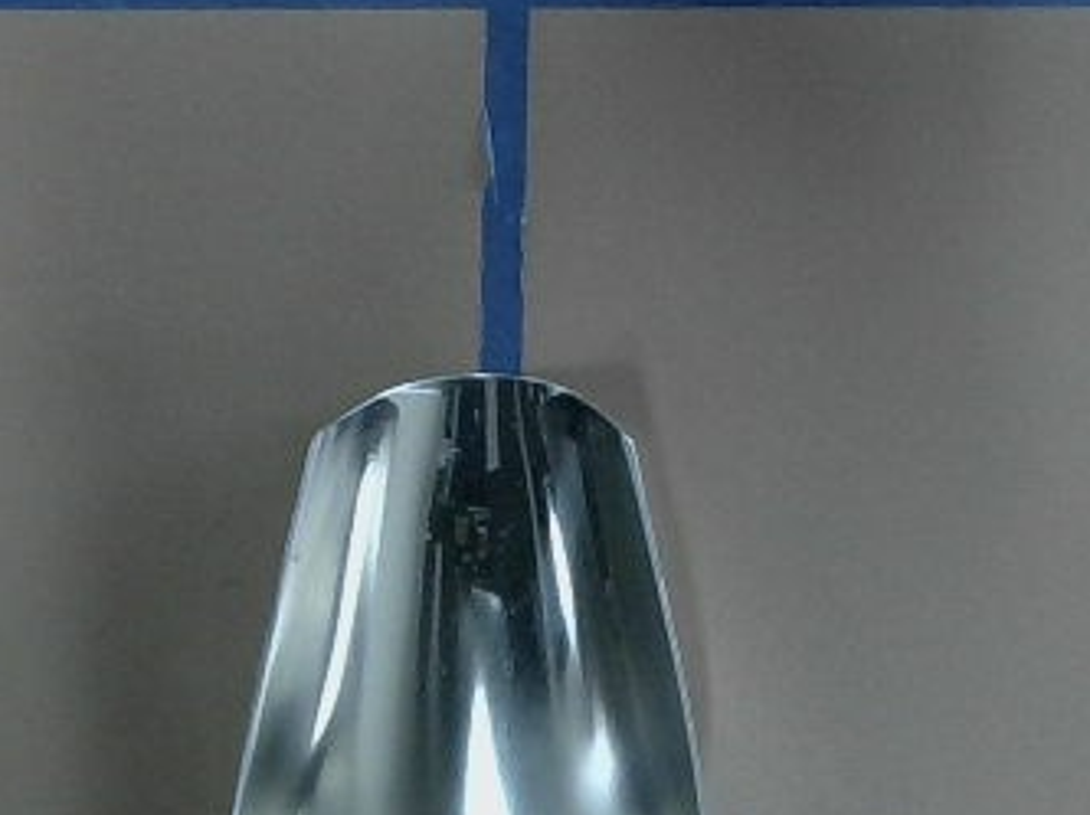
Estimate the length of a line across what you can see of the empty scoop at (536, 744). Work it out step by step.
Actual size: about 9.5 cm
Edge pixels: (247, 744), (692, 744)
Apparent size = 692 - 247 = 445 px
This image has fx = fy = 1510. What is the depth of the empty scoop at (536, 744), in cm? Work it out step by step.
Distance from the camera = focal length * actual size / apparent size = 1510 * 9.5 / 445 = 32.2 cm
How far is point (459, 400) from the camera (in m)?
0.335
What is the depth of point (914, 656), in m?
0.342
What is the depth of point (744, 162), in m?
0.345
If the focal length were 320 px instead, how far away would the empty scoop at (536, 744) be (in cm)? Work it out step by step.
Distance from the camera = focal length * actual size / apparent size = 320 * 9.5 / 445 = 6.8 cm
